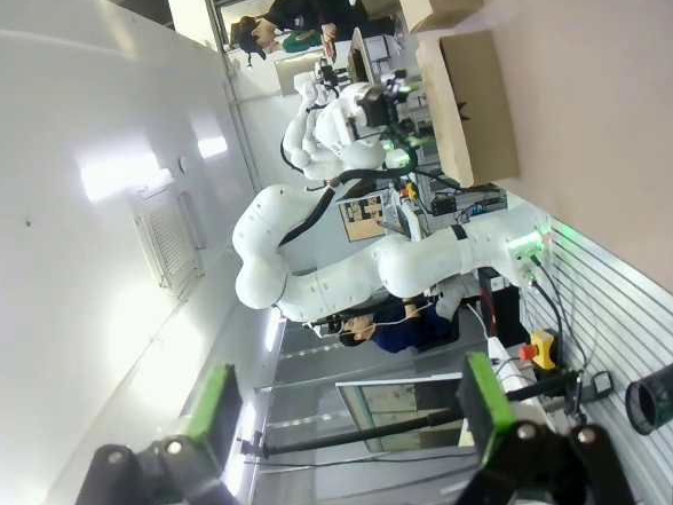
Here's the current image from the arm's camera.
Of the two, pixel (143, 228) and pixel (604, 282), which one is farther back?
[A] pixel (143, 228) [B] pixel (604, 282)
A
I'd like the distance from the camera to the box at (477, 102).
[A] 1.0 ft [B] 0.3 ft [C] 1.9 ft [D] 0.6 ft
C
Please tell me the depth of pixel (47, 358) as seen from the camera.
[A] 5.1 ft [B] 9.9 ft
A
Give me the depth of pixel (128, 212).
[A] 14.9 ft [B] 46.1 ft [C] 26.2 ft [D] 8.4 ft
D
